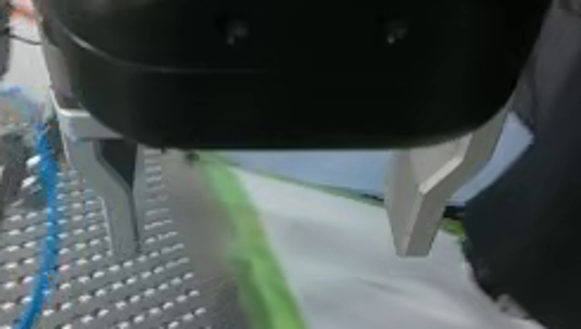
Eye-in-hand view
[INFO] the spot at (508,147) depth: 995 millimeters.
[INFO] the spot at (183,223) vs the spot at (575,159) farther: The spot at (575,159).
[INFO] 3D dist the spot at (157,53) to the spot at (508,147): 958 millimeters.
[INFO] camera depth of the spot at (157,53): 86 millimeters.
